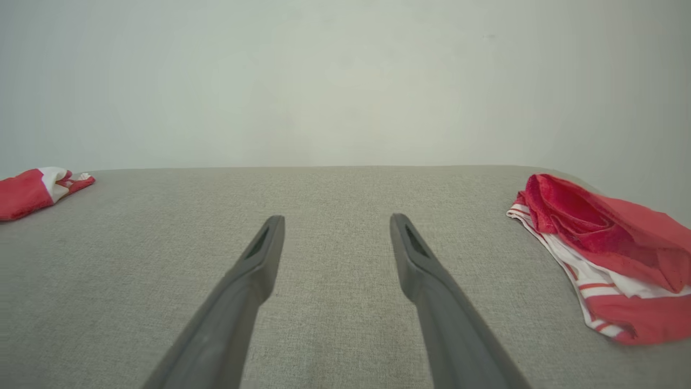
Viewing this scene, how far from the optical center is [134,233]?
0.31 m

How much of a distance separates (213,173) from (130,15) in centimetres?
43.4

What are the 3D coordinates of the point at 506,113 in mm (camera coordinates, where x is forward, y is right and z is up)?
(588, 365, 180)

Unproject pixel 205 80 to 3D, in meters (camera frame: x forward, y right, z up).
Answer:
(0.606, -0.320, 0.263)

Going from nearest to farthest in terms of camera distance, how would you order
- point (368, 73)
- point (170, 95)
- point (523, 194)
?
point (523, 194) → point (368, 73) → point (170, 95)

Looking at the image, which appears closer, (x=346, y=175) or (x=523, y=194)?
(x=523, y=194)

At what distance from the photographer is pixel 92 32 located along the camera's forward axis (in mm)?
572

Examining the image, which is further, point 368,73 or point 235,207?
point 368,73

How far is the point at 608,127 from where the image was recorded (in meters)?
0.58

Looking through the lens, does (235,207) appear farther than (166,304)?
Yes

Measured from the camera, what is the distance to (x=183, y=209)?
35.2 centimetres

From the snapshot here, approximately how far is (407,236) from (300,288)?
167mm

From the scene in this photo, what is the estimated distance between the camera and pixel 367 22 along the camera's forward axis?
1.734 feet

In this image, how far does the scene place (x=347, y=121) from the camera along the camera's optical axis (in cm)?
62.7

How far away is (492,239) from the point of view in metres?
0.28

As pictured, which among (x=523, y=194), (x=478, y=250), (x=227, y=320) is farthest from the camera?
(x=523, y=194)

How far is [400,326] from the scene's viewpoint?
0.667 ft

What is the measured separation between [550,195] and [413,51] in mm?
407

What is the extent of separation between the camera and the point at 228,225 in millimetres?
316

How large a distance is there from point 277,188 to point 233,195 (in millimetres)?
62

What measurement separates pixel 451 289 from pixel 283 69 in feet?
2.02

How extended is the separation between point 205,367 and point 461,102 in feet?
2.14

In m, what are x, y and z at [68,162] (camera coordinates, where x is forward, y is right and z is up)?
(0.751, -0.820, 0.093)
